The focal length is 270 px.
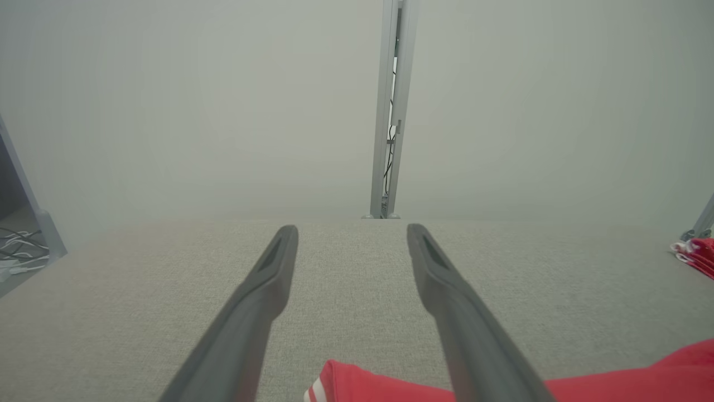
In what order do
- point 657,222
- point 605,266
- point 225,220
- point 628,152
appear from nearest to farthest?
1. point 605,266
2. point 225,220
3. point 628,152
4. point 657,222

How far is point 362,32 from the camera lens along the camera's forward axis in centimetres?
59.6

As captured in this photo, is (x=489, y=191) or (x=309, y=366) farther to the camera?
(x=489, y=191)

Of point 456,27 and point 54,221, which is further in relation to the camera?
point 54,221

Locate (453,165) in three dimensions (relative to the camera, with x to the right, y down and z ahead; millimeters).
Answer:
(264, -77, 729)

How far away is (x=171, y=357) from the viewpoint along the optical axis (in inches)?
8.68

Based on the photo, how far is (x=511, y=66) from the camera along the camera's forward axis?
63.4 cm

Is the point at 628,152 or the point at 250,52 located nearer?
the point at 250,52

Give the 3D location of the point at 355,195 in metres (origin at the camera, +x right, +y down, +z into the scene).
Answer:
(0.003, 0.003, 0.748)

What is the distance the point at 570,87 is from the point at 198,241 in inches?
33.84

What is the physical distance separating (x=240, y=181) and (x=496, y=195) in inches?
27.42

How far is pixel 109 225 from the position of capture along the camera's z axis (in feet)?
2.474

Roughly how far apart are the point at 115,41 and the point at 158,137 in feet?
0.714

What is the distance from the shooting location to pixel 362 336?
241 mm

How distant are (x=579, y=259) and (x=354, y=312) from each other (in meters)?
0.327

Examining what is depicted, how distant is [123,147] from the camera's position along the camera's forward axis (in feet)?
2.190

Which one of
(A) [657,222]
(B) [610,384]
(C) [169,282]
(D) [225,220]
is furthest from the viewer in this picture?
(A) [657,222]

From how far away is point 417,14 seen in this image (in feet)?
1.948

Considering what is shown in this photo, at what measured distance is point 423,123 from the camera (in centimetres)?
68.5

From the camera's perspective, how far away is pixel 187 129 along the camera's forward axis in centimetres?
65.8

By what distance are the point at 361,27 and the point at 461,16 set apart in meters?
0.223

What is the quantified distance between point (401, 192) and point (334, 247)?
42.1 centimetres

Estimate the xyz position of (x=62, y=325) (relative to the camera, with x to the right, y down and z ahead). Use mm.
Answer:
(-279, 125, 248)
